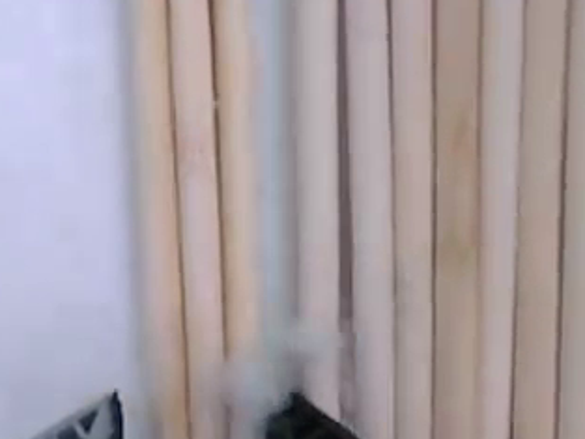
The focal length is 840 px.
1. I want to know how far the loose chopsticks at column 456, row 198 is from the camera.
approx. 11.9 cm
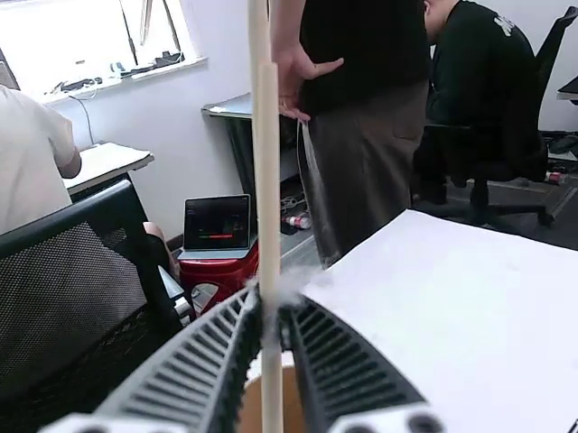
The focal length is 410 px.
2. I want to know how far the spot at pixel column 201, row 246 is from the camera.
approx. 136.1 cm
